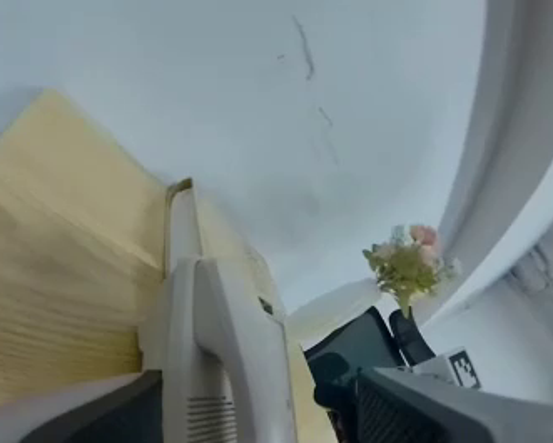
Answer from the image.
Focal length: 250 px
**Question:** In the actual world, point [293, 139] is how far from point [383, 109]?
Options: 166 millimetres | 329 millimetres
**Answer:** 166 millimetres

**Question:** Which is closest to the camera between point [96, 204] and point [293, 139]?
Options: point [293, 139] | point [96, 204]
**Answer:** point [96, 204]

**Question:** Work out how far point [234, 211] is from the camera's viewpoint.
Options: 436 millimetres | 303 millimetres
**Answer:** 436 millimetres

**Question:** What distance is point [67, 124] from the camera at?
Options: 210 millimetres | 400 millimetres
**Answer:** 210 millimetres

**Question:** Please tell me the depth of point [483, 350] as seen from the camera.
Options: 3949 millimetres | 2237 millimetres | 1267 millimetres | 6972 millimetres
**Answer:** 2237 millimetres

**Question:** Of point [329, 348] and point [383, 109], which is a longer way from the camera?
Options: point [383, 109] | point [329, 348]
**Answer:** point [329, 348]

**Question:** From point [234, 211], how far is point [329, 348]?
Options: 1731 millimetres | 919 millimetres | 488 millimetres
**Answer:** 919 millimetres

